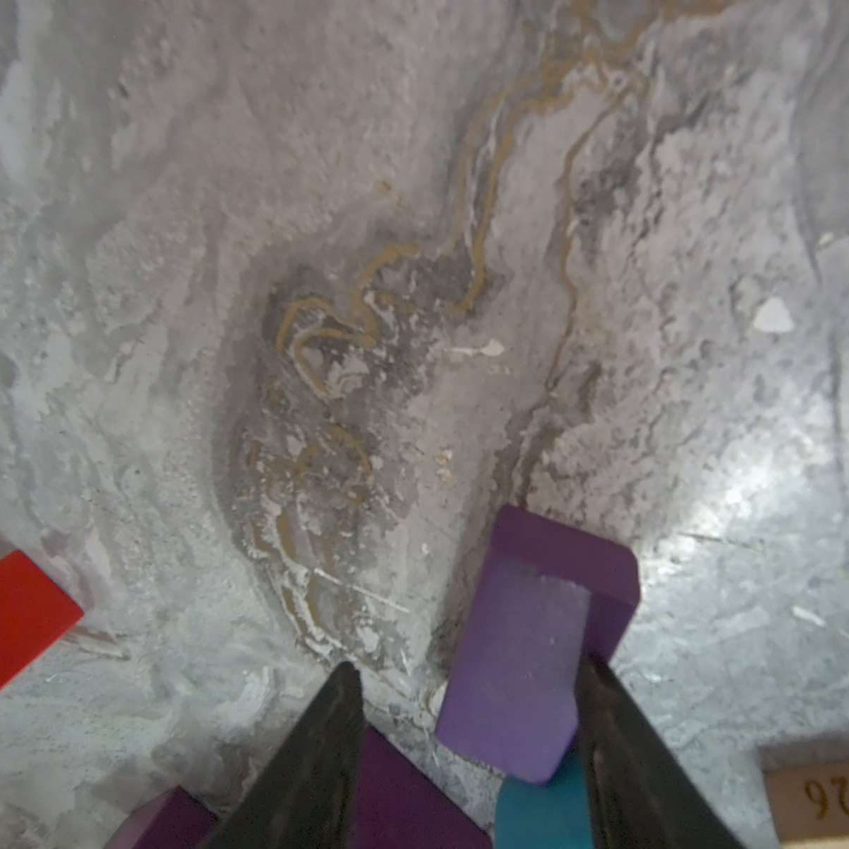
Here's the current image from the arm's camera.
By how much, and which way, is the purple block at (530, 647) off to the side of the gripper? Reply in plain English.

The side offset from the fingertips to the purple block at (530, 647) works out to 1.1 centimeters right.

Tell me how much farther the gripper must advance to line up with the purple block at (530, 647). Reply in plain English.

Along the tool axis, the purple block at (530, 647) sits beyond the tool tip by 0.5 centimeters.

